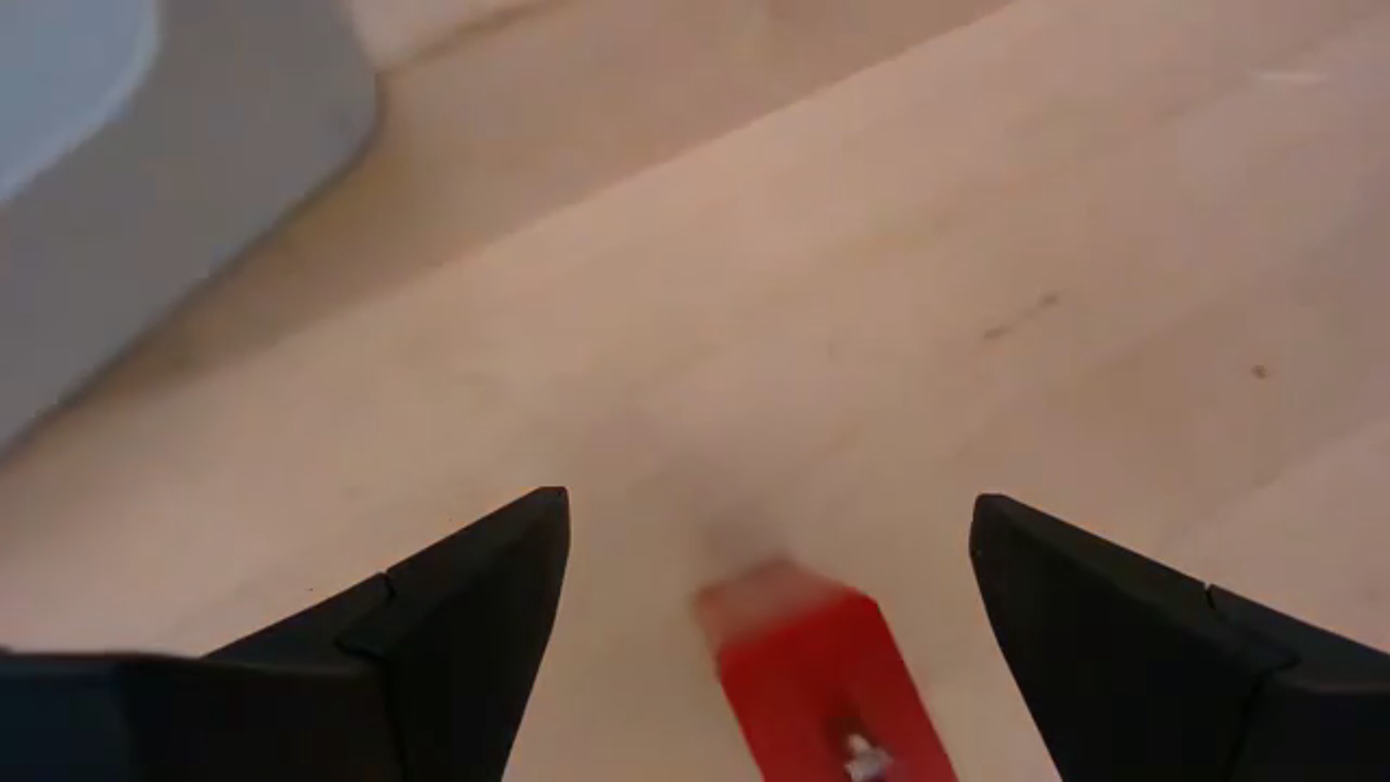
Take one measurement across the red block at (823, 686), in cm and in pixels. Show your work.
Actual span: about 2.8 cm
Edges: (740, 724), (900, 652)
Span in the image = sqrt((900 - 740)^2 + (724 - 652)^2) = 175 px
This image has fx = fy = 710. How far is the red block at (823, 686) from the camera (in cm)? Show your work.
Depth = focal length * actual span / span in the image = 710 * 2.8 / 175 = 11.4 cm
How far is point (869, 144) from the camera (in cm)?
17.7
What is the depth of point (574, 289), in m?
0.164
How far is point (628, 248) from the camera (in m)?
0.167
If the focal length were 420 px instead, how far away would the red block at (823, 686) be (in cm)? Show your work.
Depth = focal length * actual span / span in the image = 420 * 2.8 / 175 = 6.7 cm
